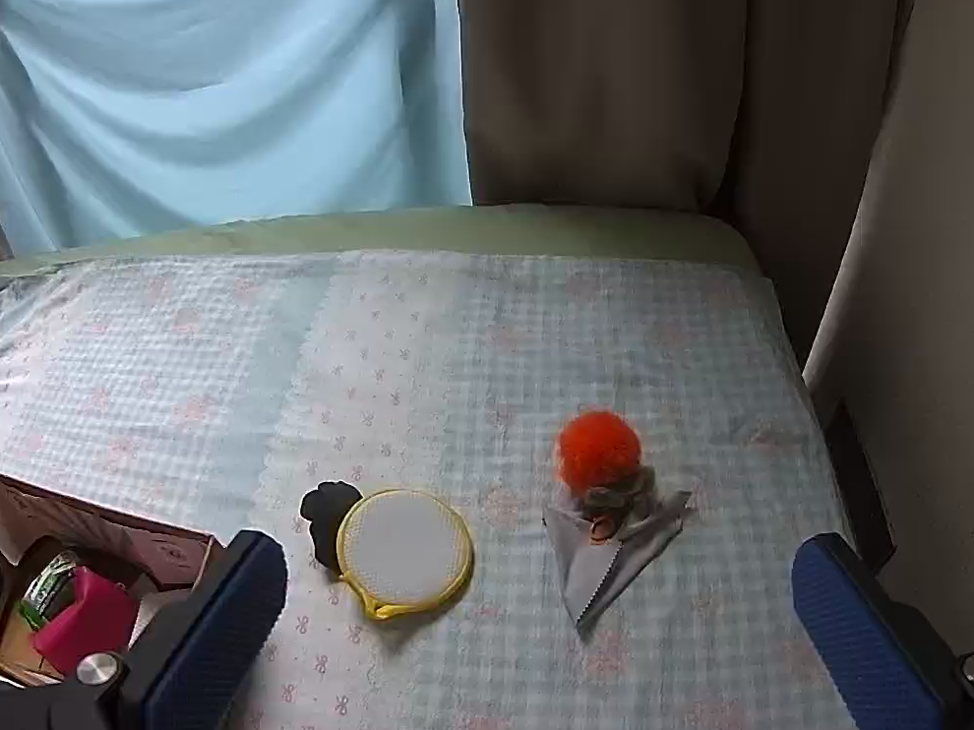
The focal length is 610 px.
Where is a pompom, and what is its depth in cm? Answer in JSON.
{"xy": [595, 448], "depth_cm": 48.9}
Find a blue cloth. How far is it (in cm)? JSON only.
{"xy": [229, 38], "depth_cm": 85.1}
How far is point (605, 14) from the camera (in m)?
0.636
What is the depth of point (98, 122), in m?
0.937
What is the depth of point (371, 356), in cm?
65.0
